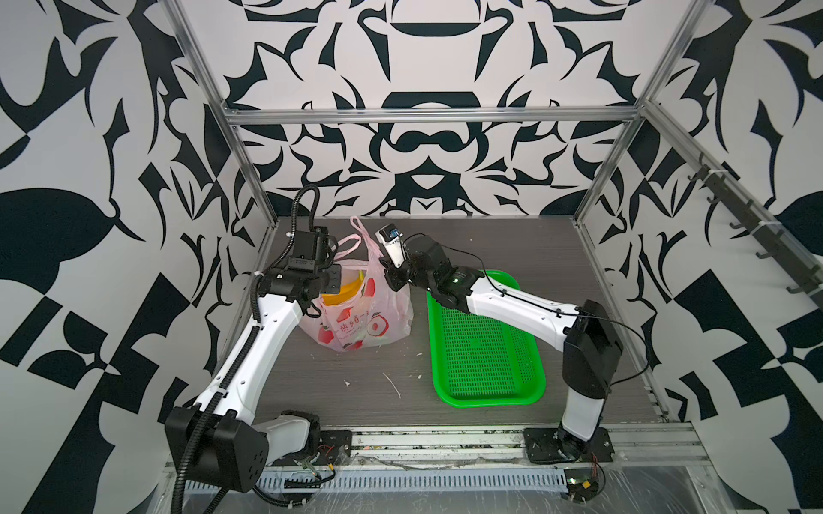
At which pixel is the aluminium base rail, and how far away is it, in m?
(402, 447), 0.766 m
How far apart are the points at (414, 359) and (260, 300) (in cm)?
50.8
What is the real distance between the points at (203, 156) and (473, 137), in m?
0.789
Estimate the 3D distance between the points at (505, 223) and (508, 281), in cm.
36.2
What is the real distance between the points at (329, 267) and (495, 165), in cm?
70.4
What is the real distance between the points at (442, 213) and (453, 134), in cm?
34.0
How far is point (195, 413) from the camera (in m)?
0.396
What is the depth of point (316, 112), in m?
0.967
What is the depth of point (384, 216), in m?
1.286
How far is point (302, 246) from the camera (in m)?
0.593
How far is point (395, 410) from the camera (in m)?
0.815
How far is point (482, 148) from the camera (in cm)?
107.4
